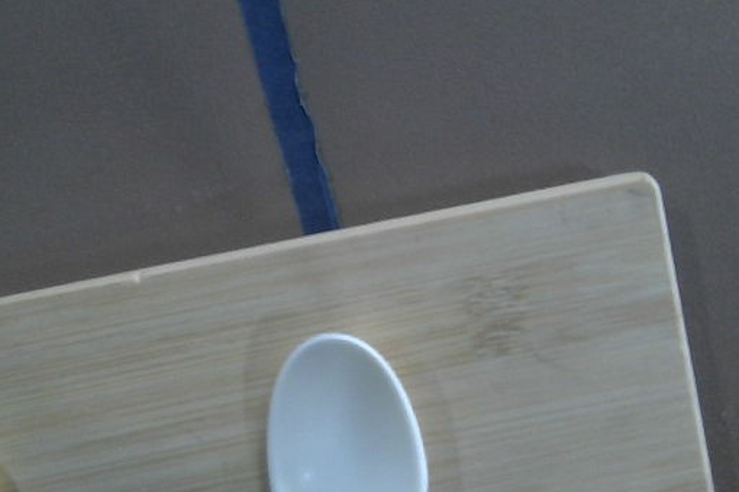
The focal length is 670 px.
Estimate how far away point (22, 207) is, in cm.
16.3
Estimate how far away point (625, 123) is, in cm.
16.7
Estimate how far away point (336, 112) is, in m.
0.165
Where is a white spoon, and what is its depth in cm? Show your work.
Pixel: (349, 468)
Edges: (270, 489), (428, 476)
Apparent size = √((428 − 270)² + (489 − 476)²) = 159 px
Physical size ≈ 3.4 cm
Distance from the camera = focal length × physical size / apparent size = 670 × 3.4 / 159 = 14.3 cm
